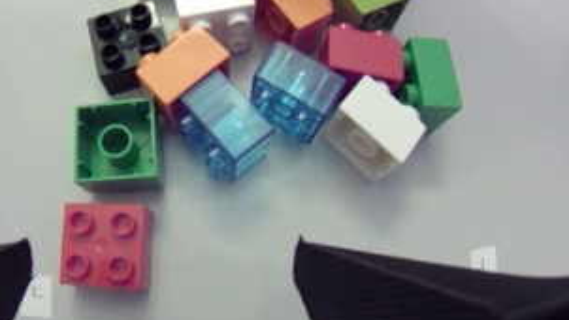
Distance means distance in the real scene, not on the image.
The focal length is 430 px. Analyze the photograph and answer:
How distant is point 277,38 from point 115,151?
0.086 metres

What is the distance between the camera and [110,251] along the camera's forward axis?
0.141m

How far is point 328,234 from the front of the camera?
0.576 ft

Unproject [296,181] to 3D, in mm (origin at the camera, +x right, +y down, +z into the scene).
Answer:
(5, 9, 179)

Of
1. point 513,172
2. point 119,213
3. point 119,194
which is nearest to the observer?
point 119,213

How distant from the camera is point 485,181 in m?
0.194

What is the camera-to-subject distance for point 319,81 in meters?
0.158

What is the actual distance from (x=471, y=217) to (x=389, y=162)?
6.0 centimetres

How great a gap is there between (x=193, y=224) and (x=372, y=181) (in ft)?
0.257

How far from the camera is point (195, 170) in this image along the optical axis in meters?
0.174

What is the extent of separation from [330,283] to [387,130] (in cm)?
7.8

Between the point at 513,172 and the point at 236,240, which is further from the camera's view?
the point at 513,172

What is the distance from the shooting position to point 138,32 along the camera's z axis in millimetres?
169

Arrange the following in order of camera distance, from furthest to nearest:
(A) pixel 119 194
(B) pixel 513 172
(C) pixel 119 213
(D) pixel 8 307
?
(B) pixel 513 172, (A) pixel 119 194, (C) pixel 119 213, (D) pixel 8 307

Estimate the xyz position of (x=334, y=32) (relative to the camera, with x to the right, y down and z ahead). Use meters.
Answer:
(0.022, -0.050, 0.165)

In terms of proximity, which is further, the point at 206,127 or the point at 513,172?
the point at 513,172

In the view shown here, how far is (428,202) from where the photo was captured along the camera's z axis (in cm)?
18.6

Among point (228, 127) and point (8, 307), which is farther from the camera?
point (228, 127)

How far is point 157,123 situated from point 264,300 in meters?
0.082

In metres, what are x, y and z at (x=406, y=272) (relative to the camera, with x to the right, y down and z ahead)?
(0.022, 0.019, 0.072)

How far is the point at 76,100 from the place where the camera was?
0.174 meters

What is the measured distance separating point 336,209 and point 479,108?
96 mm

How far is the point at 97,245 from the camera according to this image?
0.462 ft
